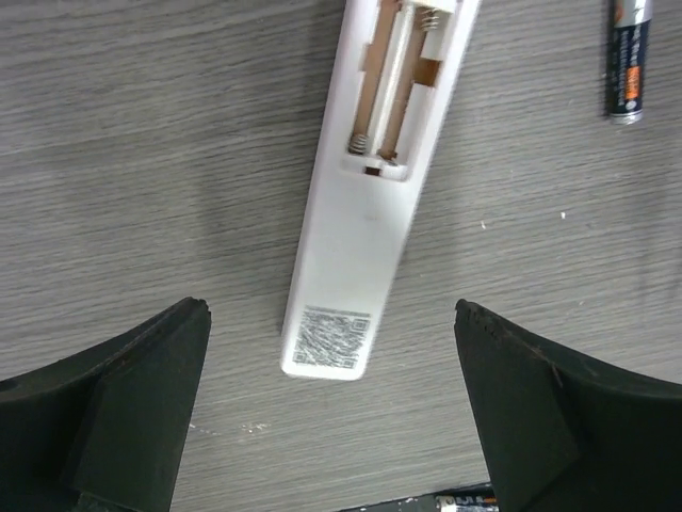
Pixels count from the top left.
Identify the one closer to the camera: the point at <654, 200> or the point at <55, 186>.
The point at <55, 186>
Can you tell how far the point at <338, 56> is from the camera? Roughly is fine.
5 in
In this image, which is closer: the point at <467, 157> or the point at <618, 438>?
The point at <618, 438>
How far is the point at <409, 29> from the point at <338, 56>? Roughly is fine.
1 in
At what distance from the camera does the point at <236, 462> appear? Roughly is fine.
9 in
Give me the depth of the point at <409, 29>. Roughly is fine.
5 in
